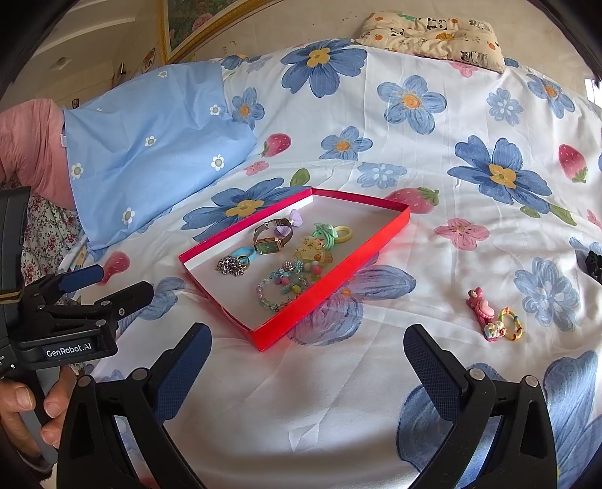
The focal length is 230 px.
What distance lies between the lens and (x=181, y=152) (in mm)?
586

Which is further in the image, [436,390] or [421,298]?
[421,298]

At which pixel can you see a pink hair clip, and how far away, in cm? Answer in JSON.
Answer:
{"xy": [480, 310], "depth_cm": 15.9}

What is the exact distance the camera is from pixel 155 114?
23.16 inches

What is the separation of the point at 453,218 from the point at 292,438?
35.6 cm

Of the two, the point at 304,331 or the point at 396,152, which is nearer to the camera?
the point at 304,331

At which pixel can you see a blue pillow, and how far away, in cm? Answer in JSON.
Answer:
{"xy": [150, 150], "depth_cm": 59.9}

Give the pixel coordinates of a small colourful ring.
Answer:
(509, 323)

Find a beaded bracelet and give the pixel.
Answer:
(280, 287)

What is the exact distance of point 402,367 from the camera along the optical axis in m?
0.139

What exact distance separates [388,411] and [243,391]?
0.097 m

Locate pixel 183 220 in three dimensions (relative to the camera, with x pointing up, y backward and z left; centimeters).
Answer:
(8.6, -47.8, 28.1)

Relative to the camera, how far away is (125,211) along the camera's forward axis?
1.553 ft

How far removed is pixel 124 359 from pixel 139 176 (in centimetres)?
57.5

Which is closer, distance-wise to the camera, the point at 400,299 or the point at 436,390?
the point at 436,390

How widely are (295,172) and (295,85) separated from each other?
12.14 inches

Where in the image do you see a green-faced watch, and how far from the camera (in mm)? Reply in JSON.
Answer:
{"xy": [269, 246], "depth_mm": 316}

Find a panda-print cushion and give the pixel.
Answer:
(432, 34)

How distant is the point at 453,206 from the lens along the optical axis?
0.332m

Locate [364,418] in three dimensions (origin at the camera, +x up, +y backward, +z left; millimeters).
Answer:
(-96, -111, -35)

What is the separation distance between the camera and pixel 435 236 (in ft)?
0.934

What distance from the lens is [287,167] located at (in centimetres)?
60.2

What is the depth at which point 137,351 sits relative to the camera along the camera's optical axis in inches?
6.60
